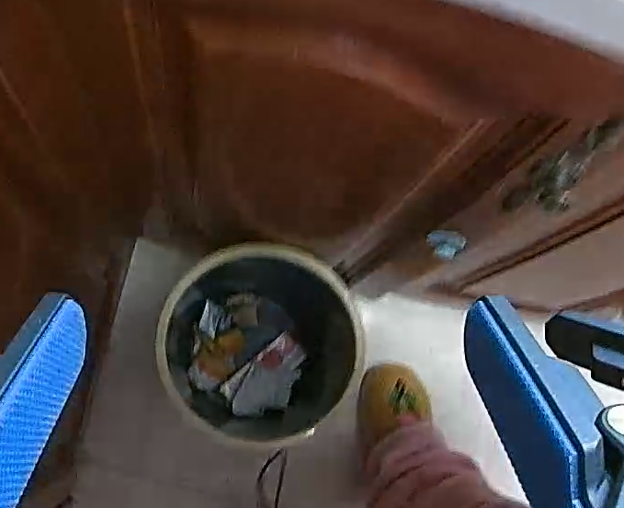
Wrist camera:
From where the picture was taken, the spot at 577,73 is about 239 millimetres away.
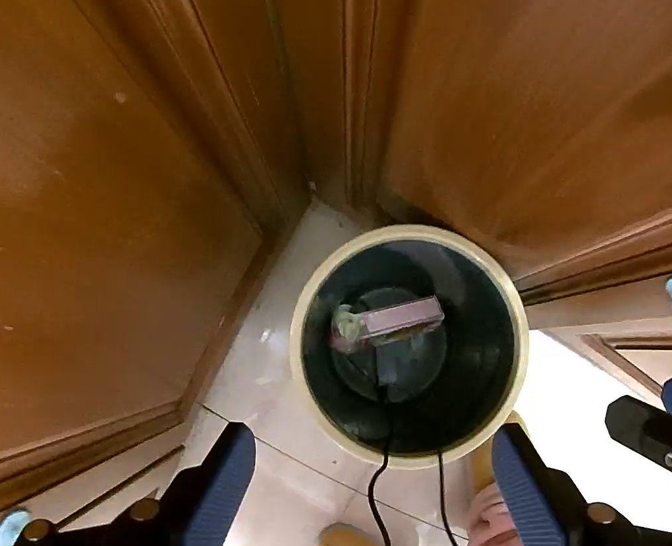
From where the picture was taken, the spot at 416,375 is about 557 millimetres away.
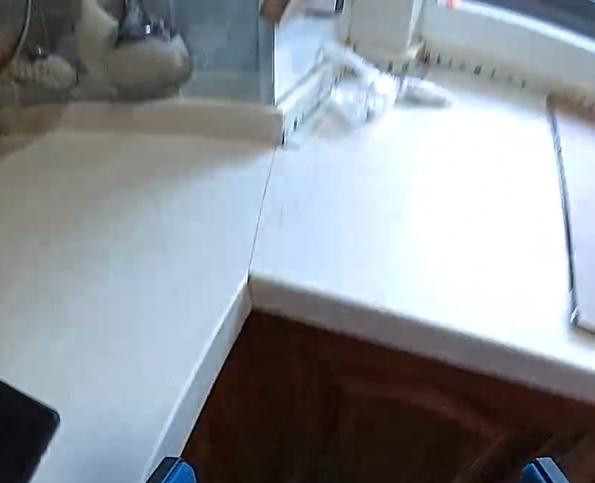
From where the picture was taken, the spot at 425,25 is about 663 millimetres away.
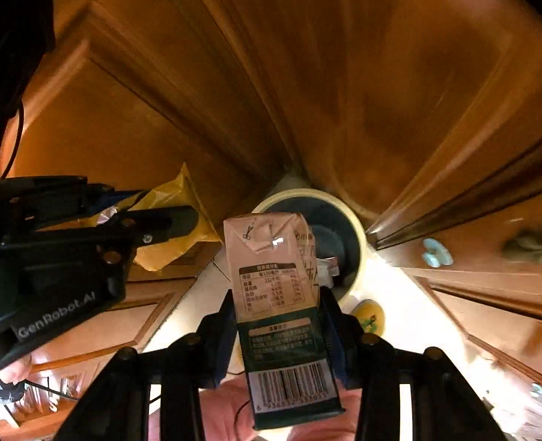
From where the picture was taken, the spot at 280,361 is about 80 millimetres away.
